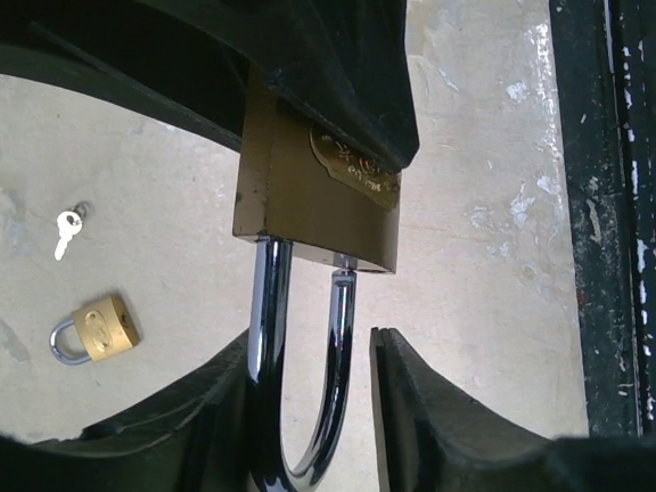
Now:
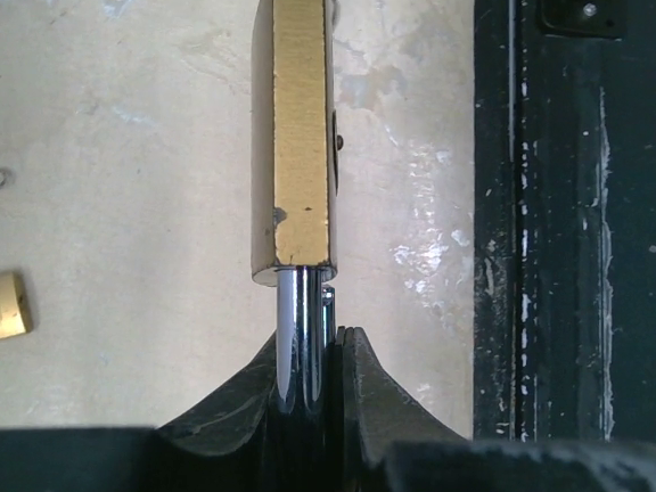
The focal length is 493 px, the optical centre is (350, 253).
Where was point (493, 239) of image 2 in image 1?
[595, 175]
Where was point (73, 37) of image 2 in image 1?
hidden
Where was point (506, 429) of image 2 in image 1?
[630, 391]
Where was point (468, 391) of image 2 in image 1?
[576, 357]
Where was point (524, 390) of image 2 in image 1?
[647, 350]
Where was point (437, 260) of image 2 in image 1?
[523, 216]
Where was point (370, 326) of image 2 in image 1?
[451, 300]
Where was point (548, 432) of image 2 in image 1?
out of view
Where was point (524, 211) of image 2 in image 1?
[631, 137]
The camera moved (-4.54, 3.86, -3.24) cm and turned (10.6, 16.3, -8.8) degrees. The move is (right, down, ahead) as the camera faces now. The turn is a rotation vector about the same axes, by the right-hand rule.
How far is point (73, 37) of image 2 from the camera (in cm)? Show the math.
In image 1: hidden, so can't triangulate
Estimated depth ≈ 31.0 cm
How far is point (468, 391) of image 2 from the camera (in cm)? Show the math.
In image 1: (576, 357)
Lens distortion: small
Corrected for the turn = (576, 357) rotated by (-10.6, -16.3, 8.8) degrees = (406, 468)
Parallax in y = 468 − 391 = 77 px
Pixels from centre = 468 − 253 = 215 px
Depth = (focal length × move down − pixels from centre × move ahead) / parallax = (493 × 3.86 − 215 × (-3.24)) / 77 = (1902.98 − (-696.6)) / 77 = 2599.58 / 77 = 33.8 cm
